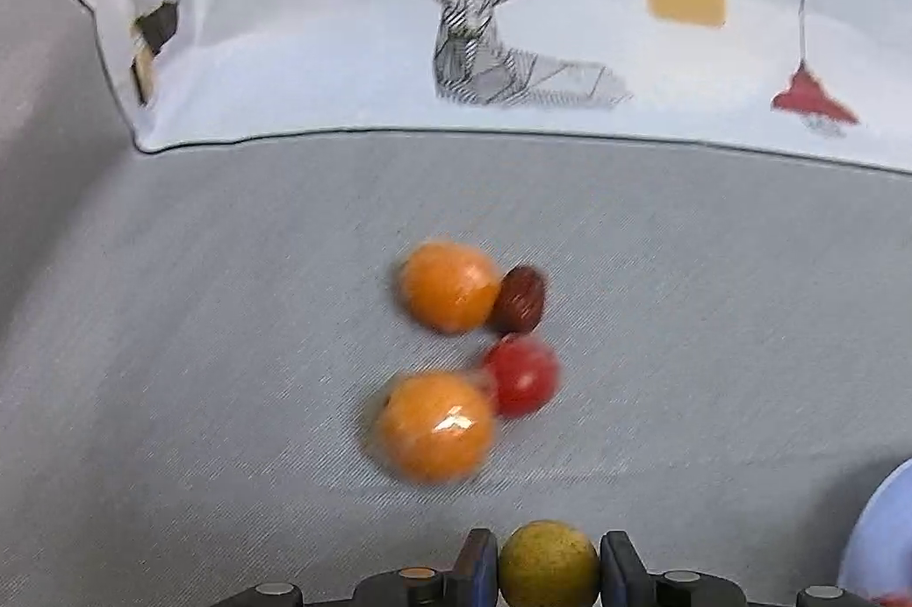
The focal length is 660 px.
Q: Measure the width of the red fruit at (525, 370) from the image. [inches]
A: 1.0 inches
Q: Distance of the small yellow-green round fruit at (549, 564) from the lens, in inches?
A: 5.2 inches
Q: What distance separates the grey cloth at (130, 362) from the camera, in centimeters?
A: 23.2 centimeters
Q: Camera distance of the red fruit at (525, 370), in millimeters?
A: 239 millimeters
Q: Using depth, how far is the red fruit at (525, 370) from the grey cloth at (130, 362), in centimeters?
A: 16.6 centimeters
